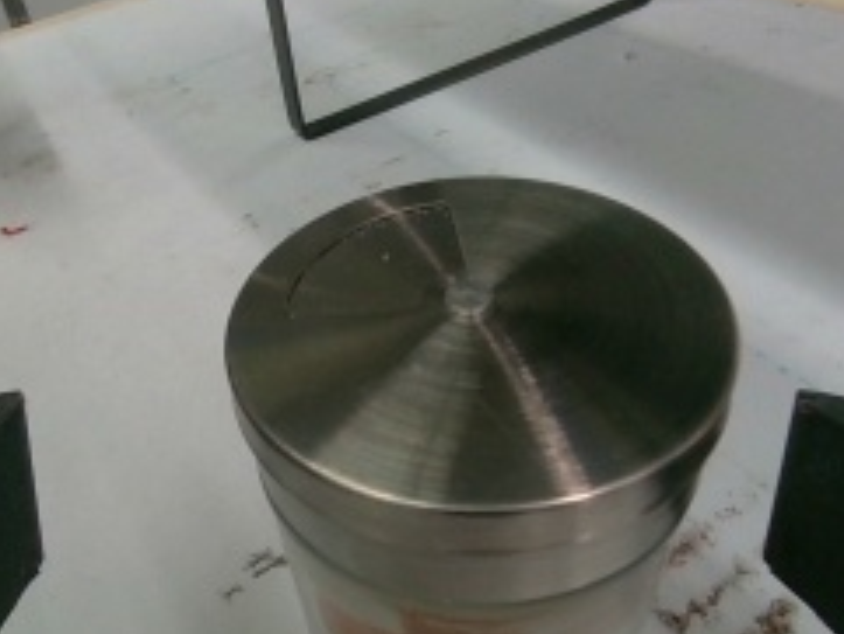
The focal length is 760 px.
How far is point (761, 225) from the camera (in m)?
0.24
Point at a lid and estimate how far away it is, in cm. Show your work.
Position in the image: (481, 331)
Edges: (232, 387), (730, 387)
Span in the image = 730 − 232 = 498 px
Real span ≈ 4.4 cm
Distance = focal length × real span / span in the image = 760 × 4.4 / 498 = 6.7 cm
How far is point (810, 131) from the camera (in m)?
0.27
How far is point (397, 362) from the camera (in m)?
0.07
